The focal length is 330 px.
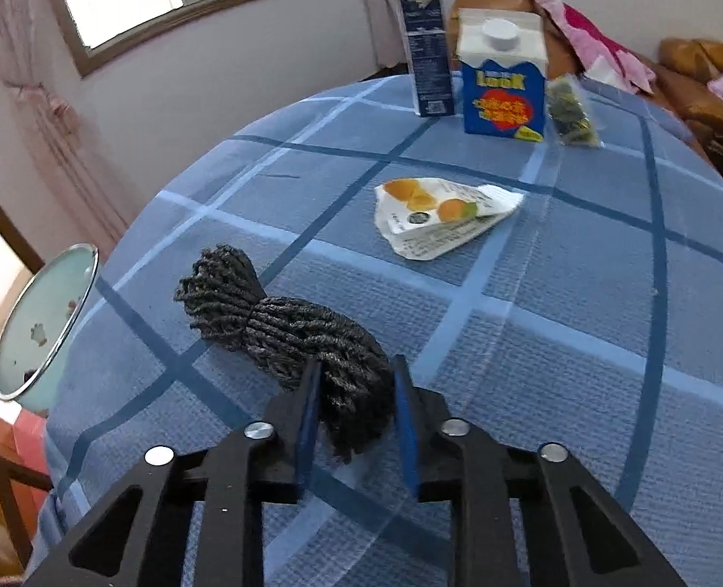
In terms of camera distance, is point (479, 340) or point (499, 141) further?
point (499, 141)

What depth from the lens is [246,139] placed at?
31.7 centimetres

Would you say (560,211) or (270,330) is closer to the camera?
(270,330)

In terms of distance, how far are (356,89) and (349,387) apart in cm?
37.5

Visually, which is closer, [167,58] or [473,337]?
[473,337]

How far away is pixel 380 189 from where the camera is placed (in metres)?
0.178

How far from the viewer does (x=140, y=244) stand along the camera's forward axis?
23.4 cm

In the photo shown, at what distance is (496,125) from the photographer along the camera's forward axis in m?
0.241

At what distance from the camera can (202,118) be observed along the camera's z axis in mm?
1190

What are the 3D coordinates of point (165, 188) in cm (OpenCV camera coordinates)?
(-20.2, -10.8, 28.9)

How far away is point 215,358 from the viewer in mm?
159

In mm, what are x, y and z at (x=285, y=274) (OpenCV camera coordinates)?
(-44, -11, 189)

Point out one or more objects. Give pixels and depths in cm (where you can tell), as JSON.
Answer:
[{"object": "small clear bag", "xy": [571, 112]}, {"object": "blue checked tablecloth", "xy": [571, 363], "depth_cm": 12.2}]

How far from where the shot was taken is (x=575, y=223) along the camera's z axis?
171 mm

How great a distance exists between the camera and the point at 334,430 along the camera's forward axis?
10.9 centimetres

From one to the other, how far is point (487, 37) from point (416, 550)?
310mm

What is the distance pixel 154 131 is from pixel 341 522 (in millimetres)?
1436

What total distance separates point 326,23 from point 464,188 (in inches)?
80.90
